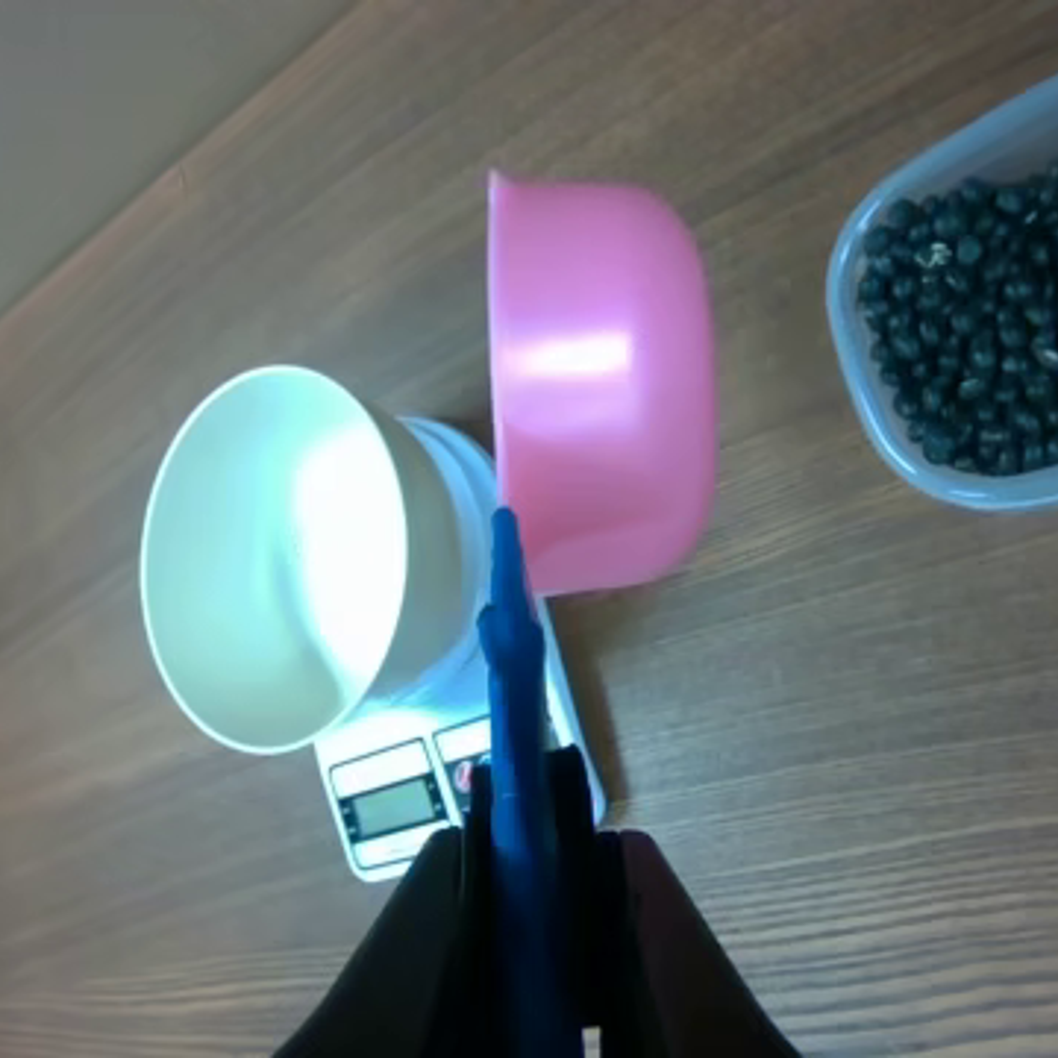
Input: Before the grasp: does the pink scoop fit within a 8 cm grip aperture?
Output: Yes.
